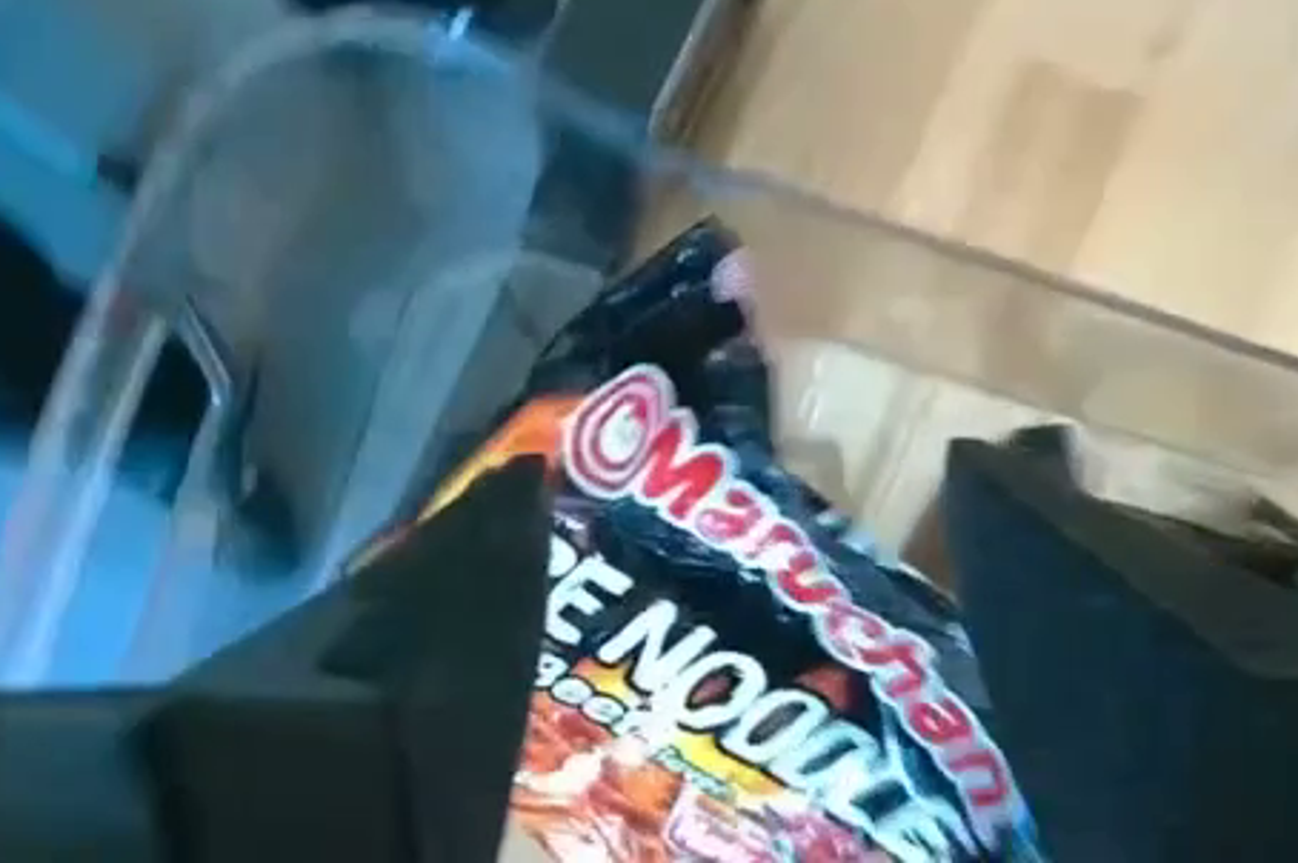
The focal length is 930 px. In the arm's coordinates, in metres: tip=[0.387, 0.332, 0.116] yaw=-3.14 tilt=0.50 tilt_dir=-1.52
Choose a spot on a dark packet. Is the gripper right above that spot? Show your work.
Dark packet: pixel (716, 664)
Going straight down, the gripper lands at: (715, 504)
Error right in the image: about 0.000 m
Error up in the image: about -0.025 m
Image right, in the arm's axes = (cos(yaw), sin(yaw)) = (cos(-3.14), sin(-3.14)) = (-1.000, -0.002)
Image up, in the arm's axes = (-sin(yaw), cos(yaw)) = (0.002, -1.000)
Move = error right * image right + error up * image up = 0.000 * (-1.000, -0.002) + (-0.025) * (0.002, -1.000) = (0.000, 0.025) m
Goal = tip + move = (0.387, 0.332) + (0.000, 0.025) = (0.387, 0.357) m
Distance to move = sqrt(0.000^2 + 0.025^2) = 0.025 m
Lined up (within 0.02 m)? 0.025 >= 0.02, so no
